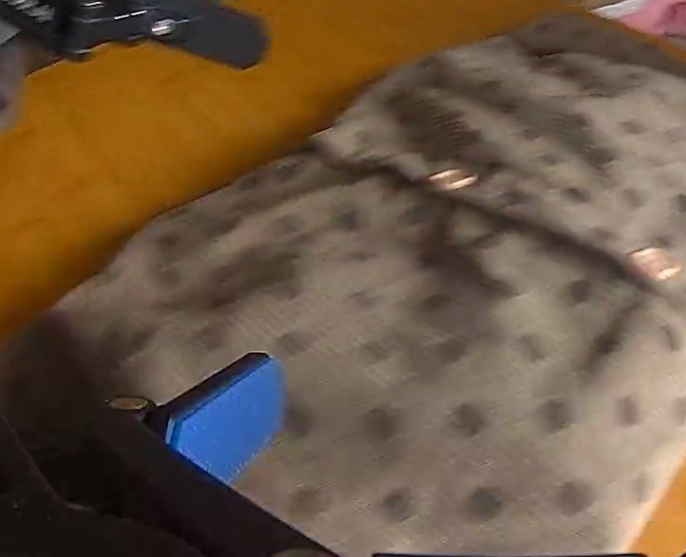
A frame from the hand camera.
Query: What's the z-distance of point 373,507 from the camera?
[A] 0.179 m
[B] 0.303 m
[C] 0.512 m
Result: [A] 0.179 m
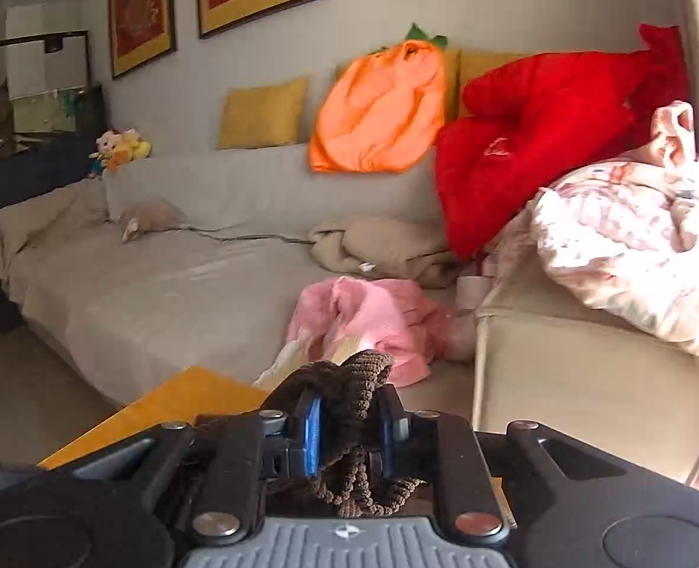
Query: What's the z-distance of point 573,98 from the camera?
[A] 0.212 m
[B] 0.121 m
[C] 0.644 m
[D] 0.369 m
Result: [C] 0.644 m
